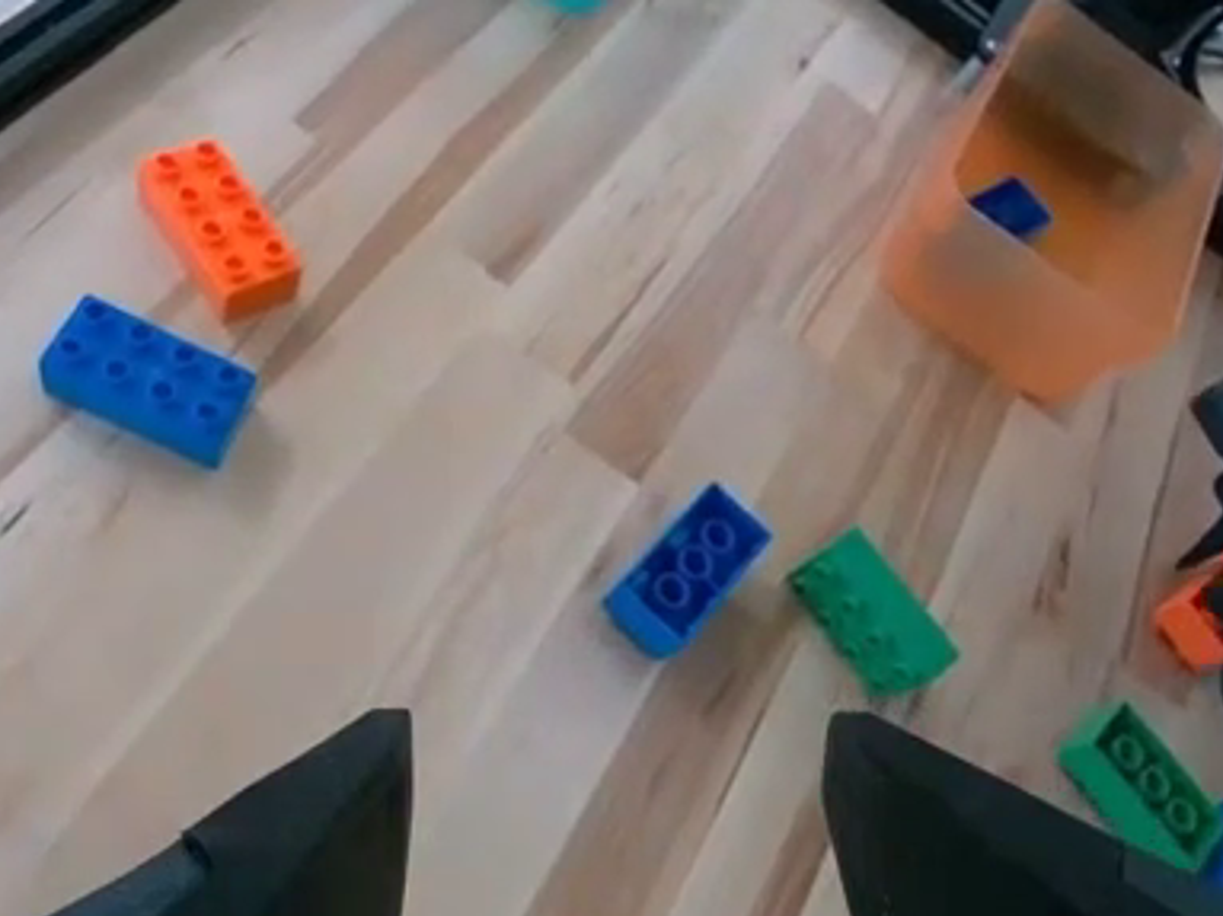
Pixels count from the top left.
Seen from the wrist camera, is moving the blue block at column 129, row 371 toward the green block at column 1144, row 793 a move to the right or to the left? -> right
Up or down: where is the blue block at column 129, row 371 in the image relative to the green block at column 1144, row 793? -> up
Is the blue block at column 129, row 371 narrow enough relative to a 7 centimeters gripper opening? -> yes
